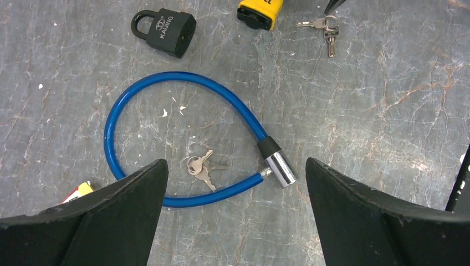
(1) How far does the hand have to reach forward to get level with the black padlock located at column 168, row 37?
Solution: Roughly 20.8 centimeters ahead of the tips.
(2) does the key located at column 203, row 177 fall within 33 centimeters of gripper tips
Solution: yes
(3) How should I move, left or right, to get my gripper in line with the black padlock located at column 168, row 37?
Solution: Left, I think.
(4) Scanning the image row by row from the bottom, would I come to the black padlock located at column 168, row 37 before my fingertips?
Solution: No.
